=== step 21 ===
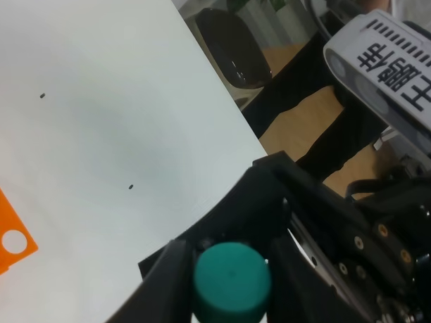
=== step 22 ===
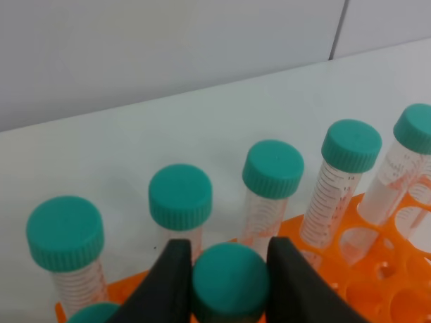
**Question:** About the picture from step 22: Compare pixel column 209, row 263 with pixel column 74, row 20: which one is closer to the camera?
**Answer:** Pixel column 209, row 263 sits closer.

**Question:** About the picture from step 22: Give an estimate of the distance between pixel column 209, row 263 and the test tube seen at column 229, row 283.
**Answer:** About 0.7 centimeters, straight-line.

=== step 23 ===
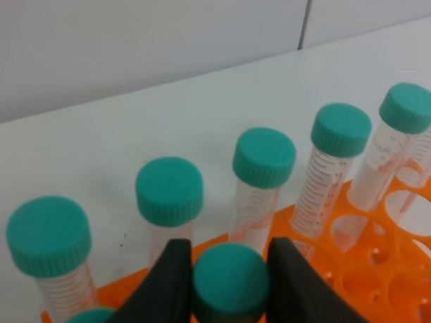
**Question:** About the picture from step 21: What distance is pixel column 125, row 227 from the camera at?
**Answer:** Around 39.7 centimeters.

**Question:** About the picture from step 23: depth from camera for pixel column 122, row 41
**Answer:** Its depth is about 36.9 centimeters.

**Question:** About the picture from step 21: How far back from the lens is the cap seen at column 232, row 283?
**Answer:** Around 10.2 centimeters.

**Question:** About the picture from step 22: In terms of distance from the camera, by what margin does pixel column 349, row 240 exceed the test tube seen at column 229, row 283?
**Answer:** Depth difference is 13.4 centimeters.

